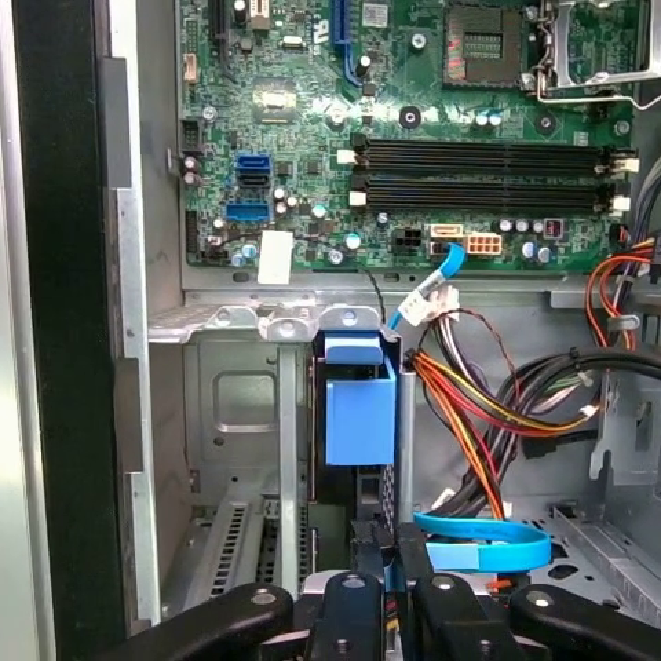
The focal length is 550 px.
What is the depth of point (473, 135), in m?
0.29
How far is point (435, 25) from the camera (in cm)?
28.4
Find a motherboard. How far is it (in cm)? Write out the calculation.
Location: (460, 153)
Edges: (181, 135), (630, 135)
Size in the image = 630 - 181 = 449 px
Real size ≈ 24.1 cm
Distance from the camera = focal length * real size / size in the image = 550 * 24.1 / 449 = 29.5 cm
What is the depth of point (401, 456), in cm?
17.6
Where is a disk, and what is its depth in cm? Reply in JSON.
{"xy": [362, 415], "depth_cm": 16.2}
